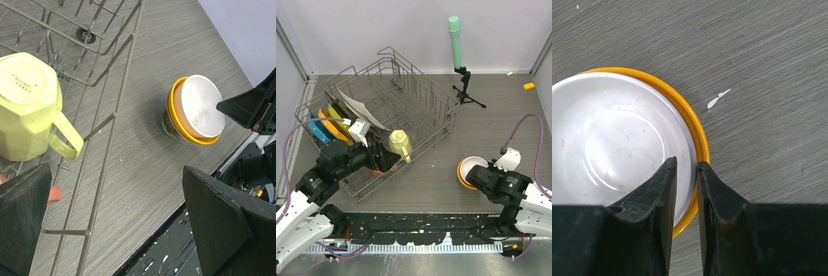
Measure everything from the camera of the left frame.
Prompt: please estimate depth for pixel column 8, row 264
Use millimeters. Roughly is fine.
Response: about 90 millimeters

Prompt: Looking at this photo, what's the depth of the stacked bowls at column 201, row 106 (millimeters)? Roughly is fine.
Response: about 431 millimeters

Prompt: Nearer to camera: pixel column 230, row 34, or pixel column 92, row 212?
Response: pixel column 92, row 212

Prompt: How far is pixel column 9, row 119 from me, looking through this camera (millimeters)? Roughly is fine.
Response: about 203 millimeters

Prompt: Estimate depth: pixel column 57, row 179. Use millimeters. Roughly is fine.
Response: about 347 millimeters

